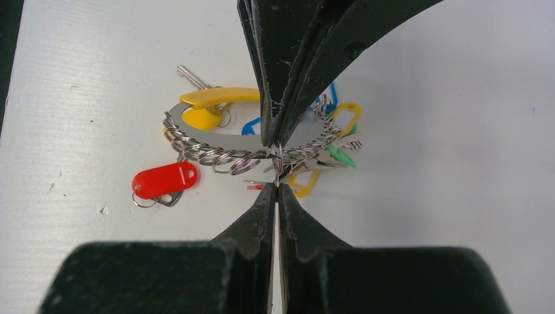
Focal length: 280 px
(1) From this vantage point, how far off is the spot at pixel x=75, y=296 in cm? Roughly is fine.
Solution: Roughly 3 centimeters from the viewpoint.
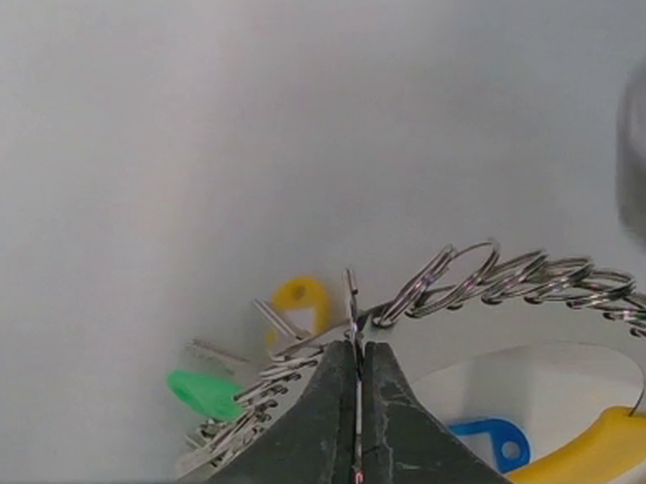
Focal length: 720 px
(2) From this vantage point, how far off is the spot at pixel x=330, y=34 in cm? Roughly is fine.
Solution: Roughly 28 centimeters from the viewpoint.
